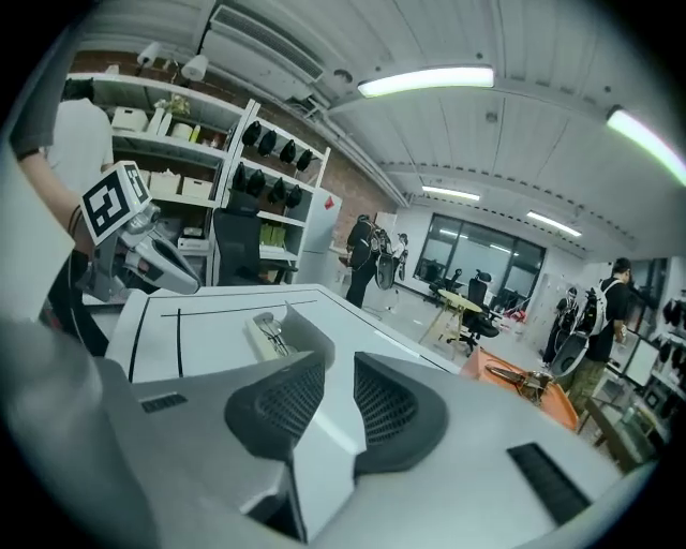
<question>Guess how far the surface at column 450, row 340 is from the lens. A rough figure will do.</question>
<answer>Roughly 2.1 metres.</answer>
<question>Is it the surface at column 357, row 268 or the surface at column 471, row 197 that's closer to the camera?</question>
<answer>It's the surface at column 357, row 268.</answer>
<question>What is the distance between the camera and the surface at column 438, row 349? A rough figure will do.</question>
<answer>The surface at column 438, row 349 sits about 1.9 metres away.</answer>
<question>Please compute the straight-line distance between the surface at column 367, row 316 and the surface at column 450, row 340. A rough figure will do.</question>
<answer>Roughly 2.4 metres.</answer>
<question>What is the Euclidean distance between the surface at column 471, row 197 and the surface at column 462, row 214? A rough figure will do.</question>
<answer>Approximately 1.7 metres.</answer>
